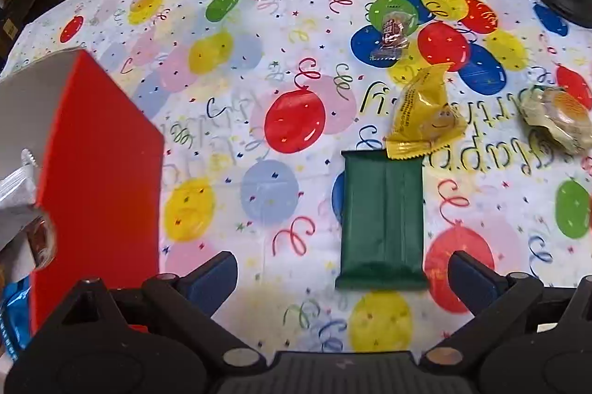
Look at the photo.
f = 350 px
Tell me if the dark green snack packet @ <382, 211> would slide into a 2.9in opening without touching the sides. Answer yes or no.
Yes.
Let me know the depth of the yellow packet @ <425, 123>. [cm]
20.2cm.
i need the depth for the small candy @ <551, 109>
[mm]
202mm.
